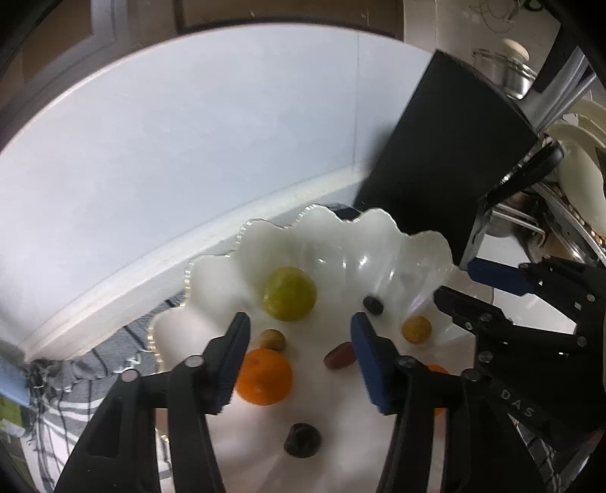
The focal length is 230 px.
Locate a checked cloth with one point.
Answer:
(76, 398)

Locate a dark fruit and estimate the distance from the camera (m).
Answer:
[303,440], 0.126 m

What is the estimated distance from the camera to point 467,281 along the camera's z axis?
169 millimetres

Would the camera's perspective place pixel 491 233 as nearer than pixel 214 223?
No

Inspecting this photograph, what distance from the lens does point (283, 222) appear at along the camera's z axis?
26.9cm

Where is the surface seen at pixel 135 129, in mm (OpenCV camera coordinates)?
(-131, -102, 130)

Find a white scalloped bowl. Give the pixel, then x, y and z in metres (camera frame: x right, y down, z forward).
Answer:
(265, 235), at (-0.032, -0.020, 0.212)

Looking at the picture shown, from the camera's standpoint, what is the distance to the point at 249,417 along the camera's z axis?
0.15 m

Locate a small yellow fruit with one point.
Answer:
(417, 329)

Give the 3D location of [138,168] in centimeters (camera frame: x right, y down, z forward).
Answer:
(-13.7, -7.6, 15.2)

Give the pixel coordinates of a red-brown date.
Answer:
(340,355)

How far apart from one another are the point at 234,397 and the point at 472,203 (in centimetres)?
25.6

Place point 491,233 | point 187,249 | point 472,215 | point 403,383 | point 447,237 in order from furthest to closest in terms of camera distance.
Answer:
point 491,233
point 187,249
point 447,237
point 472,215
point 403,383

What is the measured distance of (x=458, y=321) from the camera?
0.11m

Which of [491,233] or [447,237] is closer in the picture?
[447,237]

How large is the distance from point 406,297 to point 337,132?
0.20m

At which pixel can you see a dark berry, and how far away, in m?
(373,304), 0.210 m

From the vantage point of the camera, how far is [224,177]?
0.21m

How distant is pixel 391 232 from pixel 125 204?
9.87 inches

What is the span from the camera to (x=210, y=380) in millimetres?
72

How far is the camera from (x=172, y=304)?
0.23 metres

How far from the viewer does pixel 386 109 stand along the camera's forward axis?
25.9 cm

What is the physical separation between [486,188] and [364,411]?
0.20m
